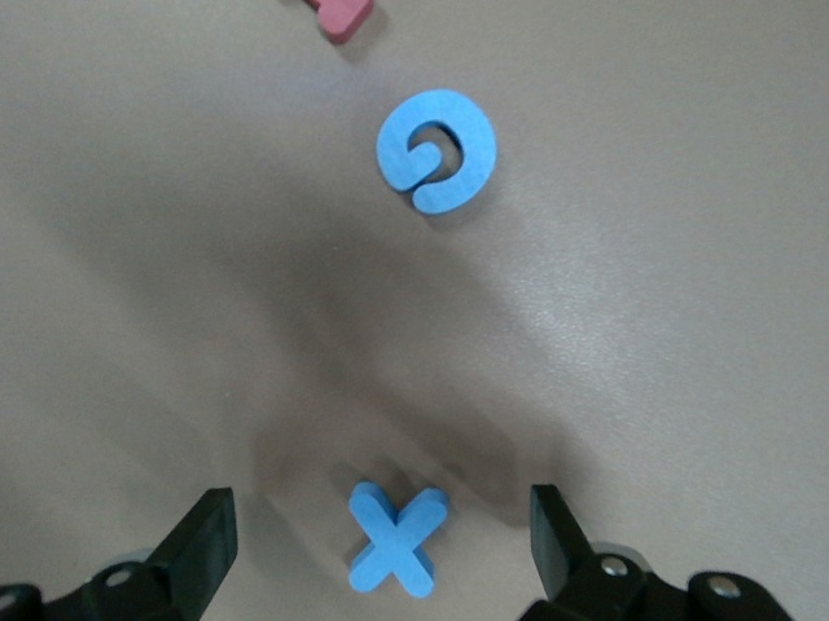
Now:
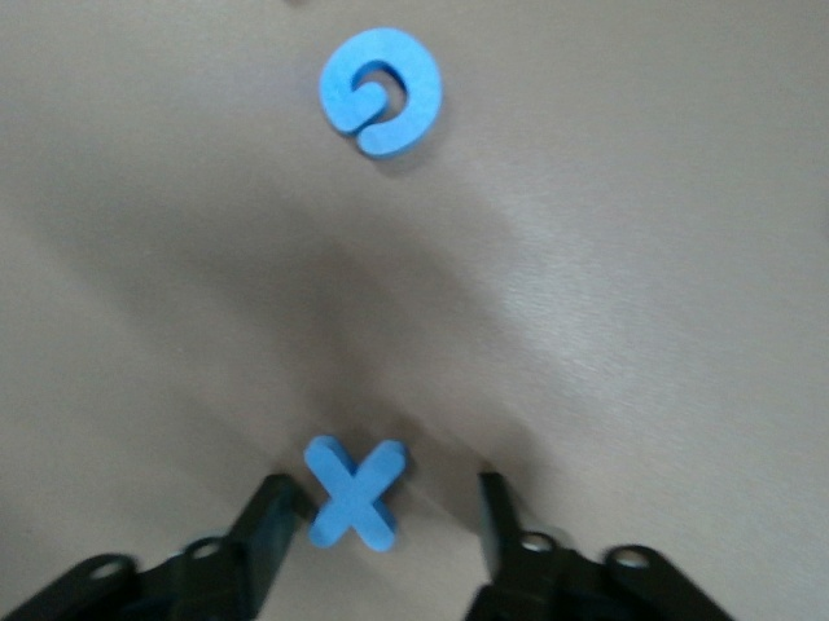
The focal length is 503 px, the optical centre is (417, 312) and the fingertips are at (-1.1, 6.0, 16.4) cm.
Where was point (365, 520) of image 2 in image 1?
[406, 567]
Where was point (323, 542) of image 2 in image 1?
[363, 587]
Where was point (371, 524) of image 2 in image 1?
[411, 571]
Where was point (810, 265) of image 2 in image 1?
out of view
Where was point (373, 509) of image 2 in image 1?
[414, 556]
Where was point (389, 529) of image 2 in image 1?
[428, 576]
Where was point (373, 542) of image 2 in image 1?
[413, 588]
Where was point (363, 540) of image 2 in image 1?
[403, 586]
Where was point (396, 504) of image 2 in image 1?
[436, 551]
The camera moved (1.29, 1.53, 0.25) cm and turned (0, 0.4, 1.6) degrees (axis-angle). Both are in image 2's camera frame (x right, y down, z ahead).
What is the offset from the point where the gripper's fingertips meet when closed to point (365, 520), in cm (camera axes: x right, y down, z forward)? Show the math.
Match in image 1: (406, 567)
Lens distortion: small
Without the rotation = (406, 567) rotated by (0, -0.4, -1.6) degrees = (410, 567)
Disparity in y = 567 − 520 = 47 px
Pixels from centre = 567 − 312 = 255 px
Depth = (focal length × move down − pixels from centre × move ahead) / disparity = (503 × 1.53 − 255 × 0.25) / 47 = (769.59 − 63.75) / 47 = 705.84 / 47 = 15.0 cm
Right of the camera = (x − centre x) × depth / focal length = (365 − 417) × 15.0 / 503 = -1.6 cm
Down from the camera = (y − centre y) × depth / focal length = (520 − 312) × 15.0 / 503 = 6.2 cm
From the fingertips = (right, down, depth) − fingertips = (-1.6, 6.2, 15.0) − (-1.1, 6.0, 16.4) = (-0.5, 0.2, -1.4) cm
Between the fingers? yes
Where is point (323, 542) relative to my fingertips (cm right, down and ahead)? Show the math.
Match in image 1: (363, 587)
Lens distortion: small
Without the rotation = (363, 587) rotated by (0, -0.4, -1.6) degrees = (367, 589)
Disparity in y = 589 − 542 = 47 px
Pixels from centre = 589 − 312 = 277 px
Depth = (focal length × move down − pixels from centre × move ahead) / disparity = (503 × 1.53 − 277 × 0.25) / 47 = (769.59 − 69.25) / 47 = 700.34 / 47 = 14.9 cm
Right of the camera = (x − centre x) × depth / focal length = (323 − 417) × 14.9 / 503 = -2.8 cm
Down from the camera = (y − centre y) × depth / focal length = (542 − 312) × 14.9 / 503 = 6.8 cm
From the fingertips = (right, down, depth) − fingertips = (-2.8, 6.8, 14.9) − (-1.1, 6.0, 16.4) = (-1.7, 0.8, -1.5) cm
Between the fingers? yes
